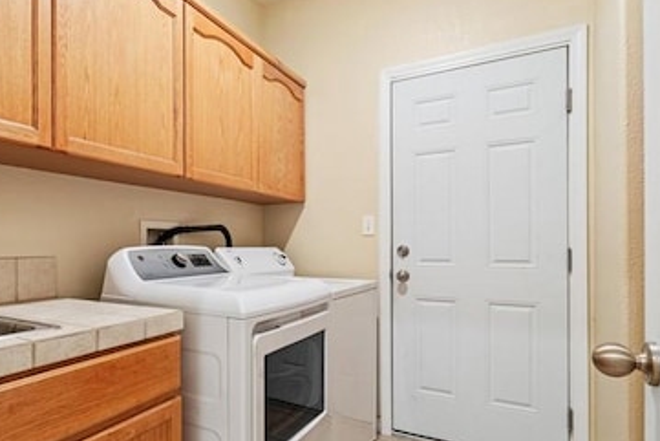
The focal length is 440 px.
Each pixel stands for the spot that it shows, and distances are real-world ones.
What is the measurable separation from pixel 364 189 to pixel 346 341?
3.29 ft

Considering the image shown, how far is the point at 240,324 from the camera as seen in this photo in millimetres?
1234

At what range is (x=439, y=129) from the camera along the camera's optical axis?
2593 mm

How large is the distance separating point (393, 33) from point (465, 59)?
1.44 ft

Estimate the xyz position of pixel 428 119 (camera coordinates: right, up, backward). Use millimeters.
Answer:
(491, 537, -2611)

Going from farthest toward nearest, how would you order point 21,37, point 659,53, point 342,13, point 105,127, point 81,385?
point 342,13, point 105,127, point 21,37, point 81,385, point 659,53

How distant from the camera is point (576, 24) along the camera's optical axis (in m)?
2.41

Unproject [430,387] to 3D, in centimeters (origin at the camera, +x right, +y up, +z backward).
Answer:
(52, -93, -253)

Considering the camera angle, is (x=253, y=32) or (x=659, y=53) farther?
(x=253, y=32)

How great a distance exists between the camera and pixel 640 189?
175cm

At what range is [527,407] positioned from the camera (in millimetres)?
2361

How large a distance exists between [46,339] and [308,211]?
210 cm

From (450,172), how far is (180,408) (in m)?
1.90

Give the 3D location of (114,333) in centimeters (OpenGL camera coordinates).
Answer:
(-54, -28, -99)

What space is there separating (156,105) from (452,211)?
1.65 metres

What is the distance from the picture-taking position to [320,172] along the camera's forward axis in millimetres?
2827

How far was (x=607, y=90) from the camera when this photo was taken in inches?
80.0

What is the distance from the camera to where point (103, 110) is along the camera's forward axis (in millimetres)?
1312

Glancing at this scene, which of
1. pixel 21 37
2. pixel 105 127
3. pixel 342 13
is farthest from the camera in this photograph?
pixel 342 13

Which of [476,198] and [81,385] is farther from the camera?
[476,198]

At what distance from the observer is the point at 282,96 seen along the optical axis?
2.57m

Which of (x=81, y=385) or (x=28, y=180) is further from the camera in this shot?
(x=28, y=180)

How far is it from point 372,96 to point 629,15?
1.22 metres
